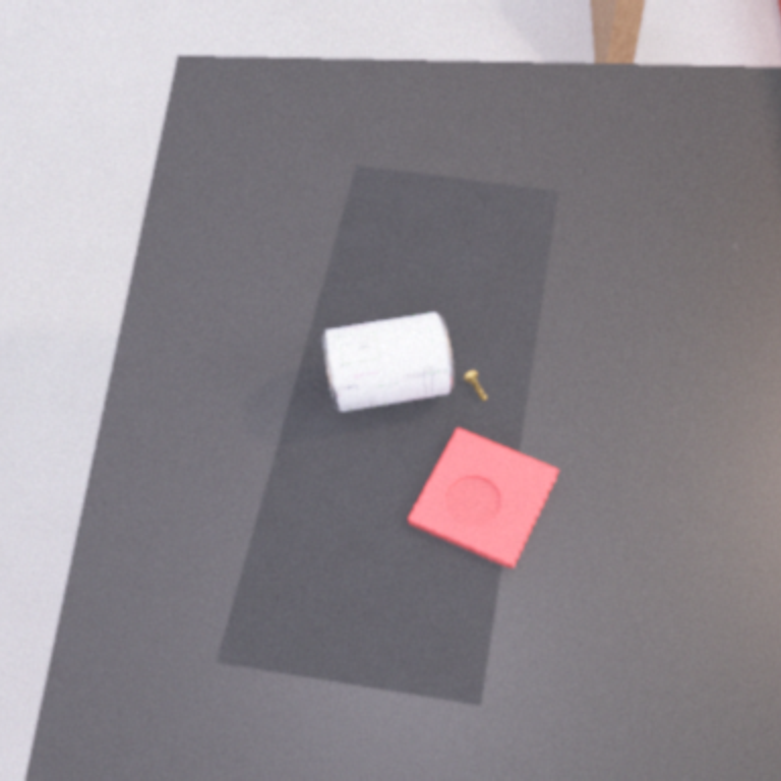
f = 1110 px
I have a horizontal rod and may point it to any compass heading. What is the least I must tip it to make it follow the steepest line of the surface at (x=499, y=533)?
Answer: 1 degree.
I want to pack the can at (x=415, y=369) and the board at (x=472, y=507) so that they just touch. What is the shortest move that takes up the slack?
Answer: 3.4 cm.
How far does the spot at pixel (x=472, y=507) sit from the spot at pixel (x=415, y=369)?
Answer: 13.2 cm.
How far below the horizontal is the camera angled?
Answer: 58 degrees.
